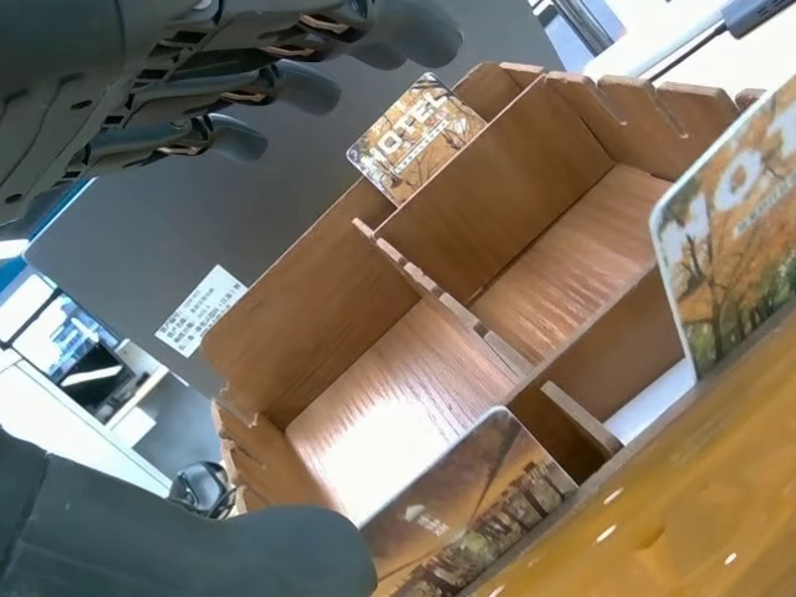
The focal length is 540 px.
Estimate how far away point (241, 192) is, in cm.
34.5
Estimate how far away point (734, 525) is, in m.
0.12
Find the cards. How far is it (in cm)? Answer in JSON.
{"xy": [416, 139], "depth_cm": 23.5}
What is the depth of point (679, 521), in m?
0.11
